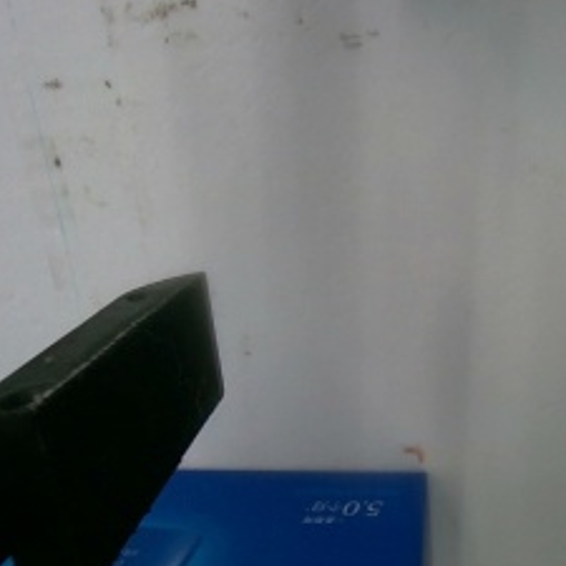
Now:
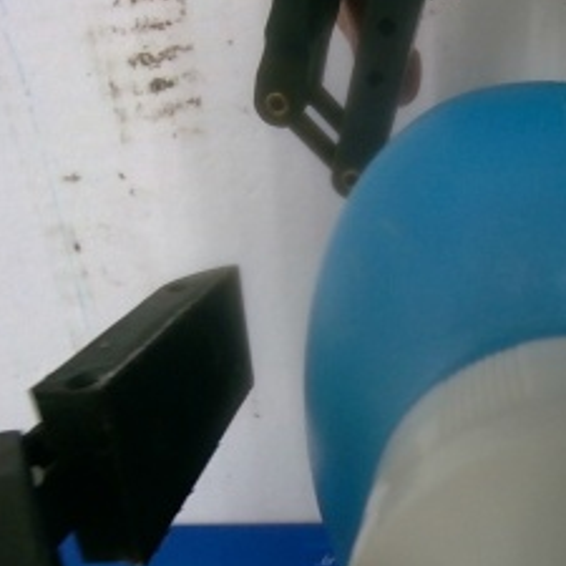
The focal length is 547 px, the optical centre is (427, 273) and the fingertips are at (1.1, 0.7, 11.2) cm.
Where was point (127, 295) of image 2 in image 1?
[111, 216]
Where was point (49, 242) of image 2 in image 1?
[26, 156]
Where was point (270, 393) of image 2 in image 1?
[264, 330]
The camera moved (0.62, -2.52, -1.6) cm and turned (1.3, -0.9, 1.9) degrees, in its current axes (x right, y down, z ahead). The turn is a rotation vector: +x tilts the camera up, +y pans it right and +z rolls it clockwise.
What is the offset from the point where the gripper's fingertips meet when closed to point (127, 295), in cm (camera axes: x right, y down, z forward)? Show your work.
Match in image 1: (111, 216)
Lens distortion: small
Without the rotation = (111, 216) rotated by (-1.3, 0.9, -1.9) degrees = (121, 239)
Disparity in y = 239 - 295 = -56 px
Pixels from centre = 239 - 273 = -34 px
Depth = (focal length * move down - pixels from centre * move ahead) / disparity = (547 * (-2.52) - (-34) * (-1.6)) / (-56) = (-1378.44 - 54.4) / (-56) = -1432.84 / (-56) = 25.6 cm
Right of the camera = (x - centre x) * depth / focal length = (127 - 427) * 25.6 / 547 = -14.0 cm
Down from the camera = (y - centre y) * depth / focal length = (295 - 273) * 25.6 / 547 = 1.0 cm
From the fingertips = (right, down, depth) - fingertips = (-14.0, 1.0, 25.6) - (1.1, 0.7, 11.2) = (-15.1, 0.3, 14.4) cm
Would closing now pinch that exact spot? no
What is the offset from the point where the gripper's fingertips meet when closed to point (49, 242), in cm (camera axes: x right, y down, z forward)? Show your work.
Match in image 1: (26, 156)
Lens distortion: small
Without the rotation = (26, 156) rotated by (-1.3, 0.9, -1.9) degrees = (37, 183)
Disparity in y = 183 - 242 = -59 px
Pixels from centre = 183 - 273 = -90 px
Depth = (focal length * move down - pixels from centre * move ahead) / disparity = (547 * (-2.52) - (-90) * (-1.6)) / (-59) = (-1378.44 - 144) / (-59) = -1522.44 / (-59) = 25.8 cm
Right of the camera ~ -18.1 cm
Down from the camera ~ -1.5 cm
From the fingertips = (right, down, depth) - fingertips = (-18.1, -1.5, 25.8) - (1.1, 0.7, 11.2) = (-19.2, -2.2, 14.6) cm
Would closing now pinch that exact spot? no
